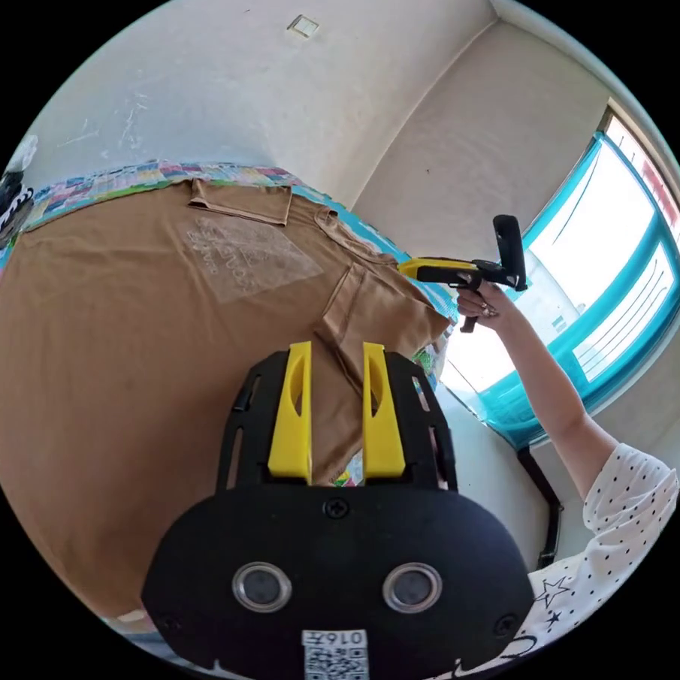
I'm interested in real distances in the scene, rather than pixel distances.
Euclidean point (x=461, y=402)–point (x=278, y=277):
1.847 m
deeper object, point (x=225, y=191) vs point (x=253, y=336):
point (x=225, y=191)
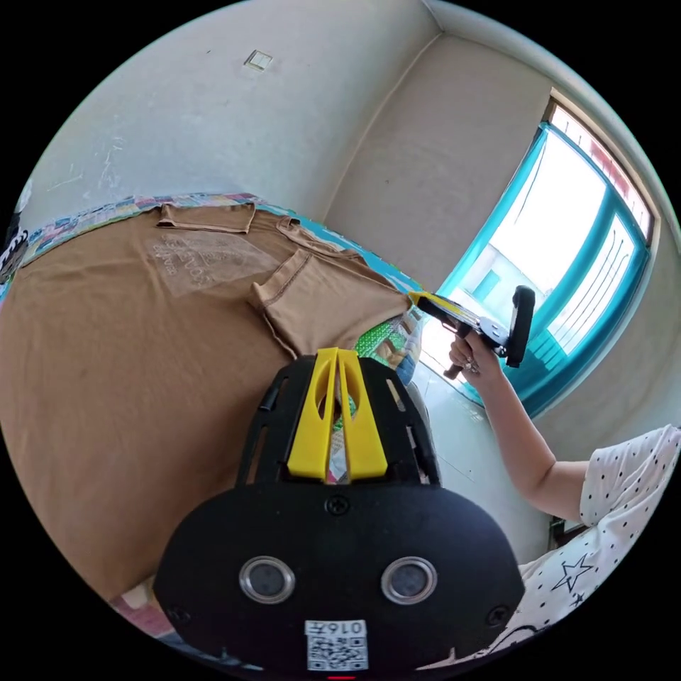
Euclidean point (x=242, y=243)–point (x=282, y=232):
0.144 m
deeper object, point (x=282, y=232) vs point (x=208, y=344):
point (x=282, y=232)
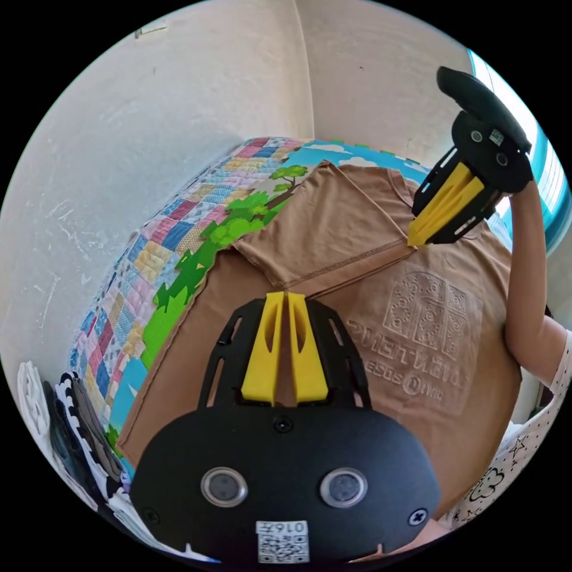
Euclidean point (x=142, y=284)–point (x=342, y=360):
0.394 m
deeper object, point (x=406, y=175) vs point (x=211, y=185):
point (x=211, y=185)
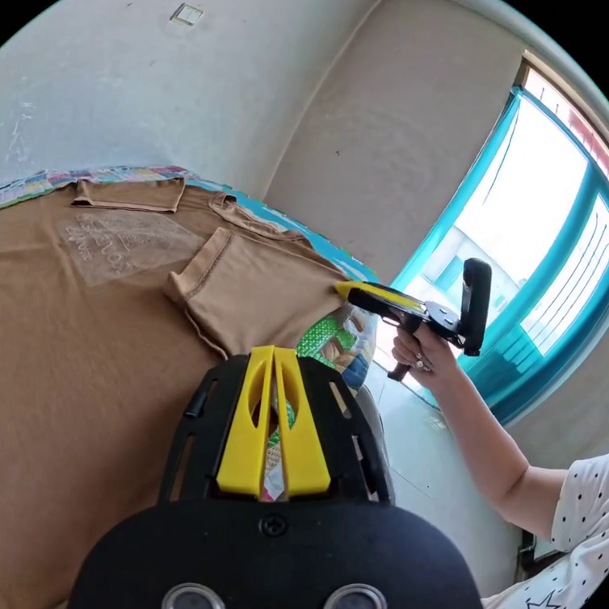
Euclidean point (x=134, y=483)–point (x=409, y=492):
1.429 m
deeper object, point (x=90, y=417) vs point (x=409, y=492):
point (x=409, y=492)
